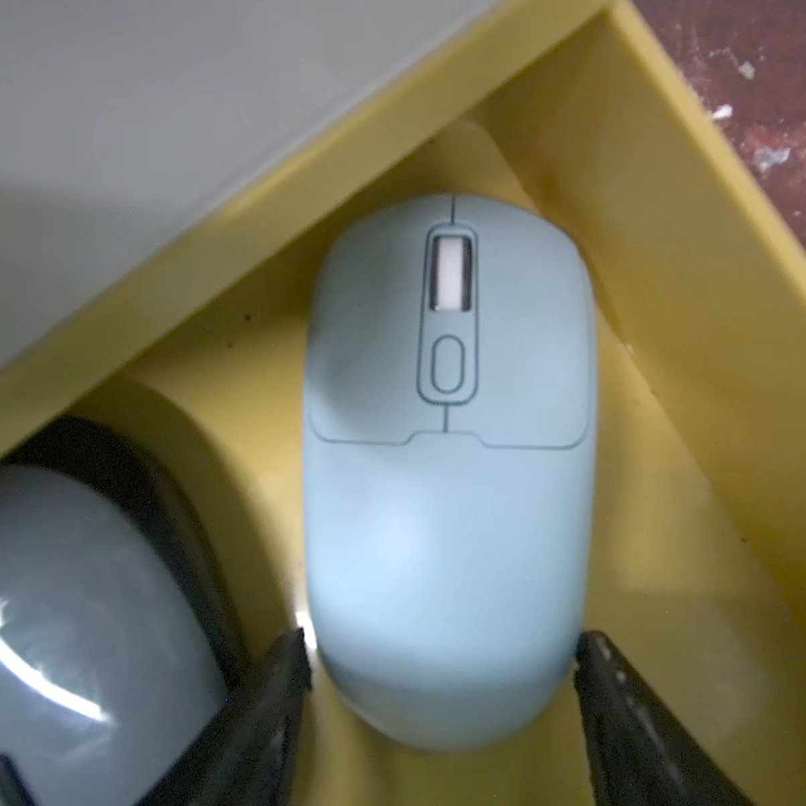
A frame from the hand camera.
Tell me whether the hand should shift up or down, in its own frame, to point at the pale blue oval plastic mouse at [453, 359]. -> up
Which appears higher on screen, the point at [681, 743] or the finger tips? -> the finger tips
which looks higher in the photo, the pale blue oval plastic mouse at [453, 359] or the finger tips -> the pale blue oval plastic mouse at [453, 359]
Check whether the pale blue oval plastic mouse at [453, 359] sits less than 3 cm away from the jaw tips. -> no
